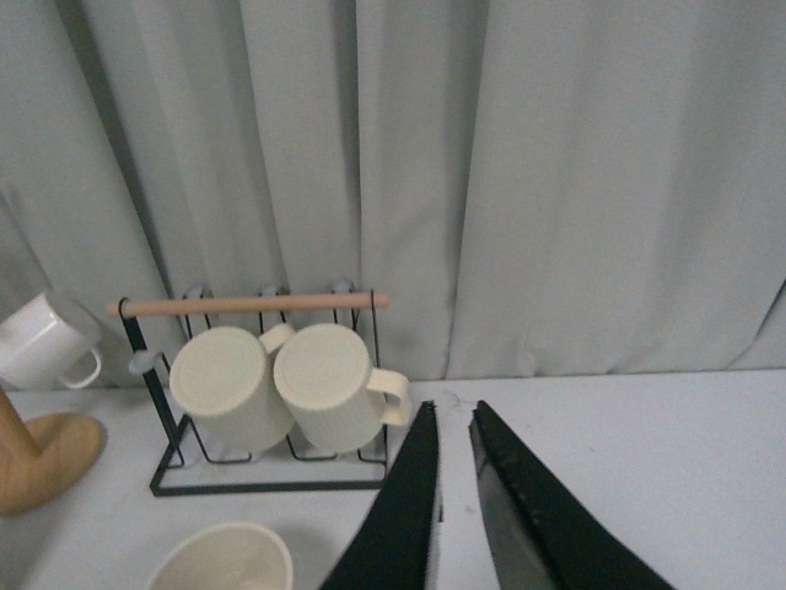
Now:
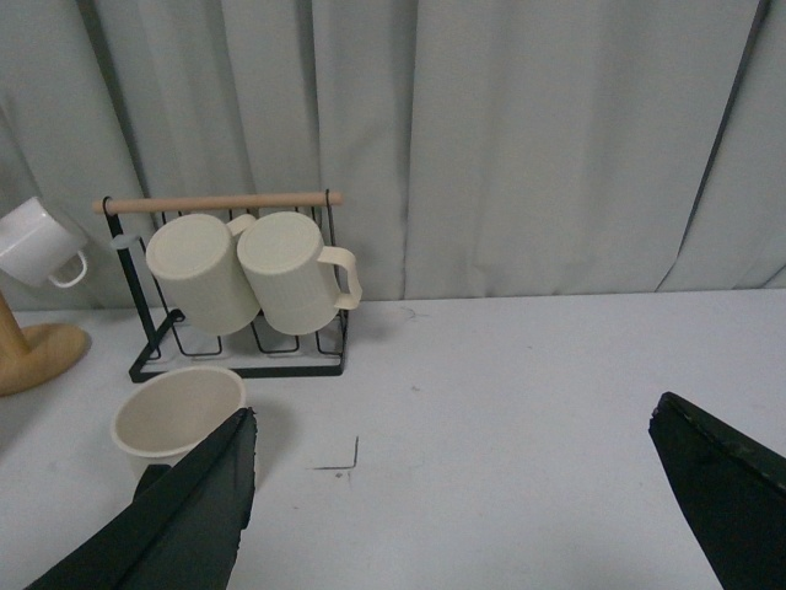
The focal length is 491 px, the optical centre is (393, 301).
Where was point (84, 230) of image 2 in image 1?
[95, 317]
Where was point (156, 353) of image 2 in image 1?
[178, 457]
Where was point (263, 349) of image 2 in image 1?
[297, 456]
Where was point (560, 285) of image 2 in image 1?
[619, 365]
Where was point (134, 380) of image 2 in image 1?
[155, 494]
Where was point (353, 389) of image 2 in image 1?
hidden
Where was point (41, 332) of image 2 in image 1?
[50, 427]
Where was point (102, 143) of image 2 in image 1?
[115, 232]
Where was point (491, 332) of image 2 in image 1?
[547, 427]
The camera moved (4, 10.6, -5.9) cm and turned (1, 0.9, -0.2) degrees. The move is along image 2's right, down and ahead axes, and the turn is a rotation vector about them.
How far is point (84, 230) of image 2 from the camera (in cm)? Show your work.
Same point in image 1: (95, 317)
Lens distortion: small
Without the rotation = (95, 317) rotated by (-1, -0.9, 0.2) degrees = (84, 325)
Parallax in y = 325 - 230 = 95 px
Pixels from centre = 325 - 301 = 24 px
Depth = (focal length * move down - pixels from centre * move ahead) / parallax = (491 * 10.6 - 24 * (-5.9)) / 95 = (5204.6 - (-141.6)) / 95 = 5346.2 / 95 = 56.3 cm
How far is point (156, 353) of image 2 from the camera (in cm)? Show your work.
Same point in image 1: (178, 457)
Lens distortion: small
Without the rotation = (178, 457) rotated by (-1, -0.9, 0.2) degrees = (167, 467)
Parallax in y = 467 - 353 = 114 px
Pixels from centre = 467 - 301 = 166 px
Depth = (focal length * move down - pixels from centre * move ahead) / parallax = (491 * 10.6 - 166 * (-5.9)) / 114 = (5204.6 - (-979.4)) / 114 = 6184 / 114 = 54.2 cm
